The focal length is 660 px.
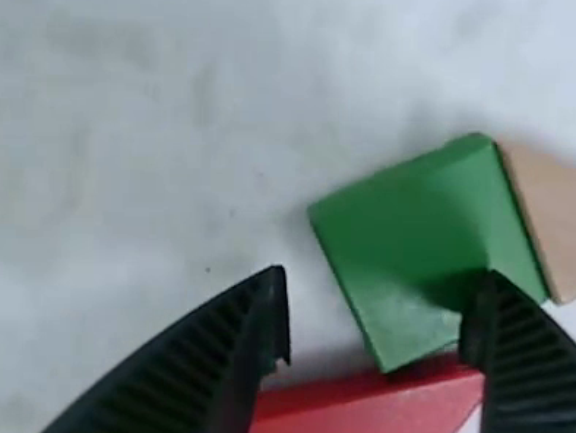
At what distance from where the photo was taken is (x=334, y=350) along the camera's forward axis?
12.9 centimetres

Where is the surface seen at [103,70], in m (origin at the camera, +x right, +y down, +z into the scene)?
(-0.032, -0.025, 0.114)

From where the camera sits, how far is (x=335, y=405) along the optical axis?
12.2cm

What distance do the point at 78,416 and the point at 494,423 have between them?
0.180 feet

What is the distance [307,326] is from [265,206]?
2.5cm

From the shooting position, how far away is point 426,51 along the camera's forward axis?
11.2 centimetres

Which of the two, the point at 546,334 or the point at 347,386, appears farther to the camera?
the point at 347,386

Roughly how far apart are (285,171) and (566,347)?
0.055 m

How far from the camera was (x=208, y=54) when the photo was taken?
0.113 meters

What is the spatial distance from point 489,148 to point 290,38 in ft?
0.128

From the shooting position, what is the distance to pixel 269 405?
0.127m

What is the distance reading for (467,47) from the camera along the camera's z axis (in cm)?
11.2

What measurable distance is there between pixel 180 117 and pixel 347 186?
0.032m

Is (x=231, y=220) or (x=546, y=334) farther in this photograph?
(x=231, y=220)

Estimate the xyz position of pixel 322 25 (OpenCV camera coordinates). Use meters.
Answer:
(0.006, -0.033, 0.111)

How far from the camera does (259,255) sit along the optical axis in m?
0.123

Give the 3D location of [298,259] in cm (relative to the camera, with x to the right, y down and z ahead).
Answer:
(0.2, 0.8, 12.4)

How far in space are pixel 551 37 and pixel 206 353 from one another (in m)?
0.078

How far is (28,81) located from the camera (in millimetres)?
114

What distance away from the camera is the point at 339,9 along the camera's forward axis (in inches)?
4.35
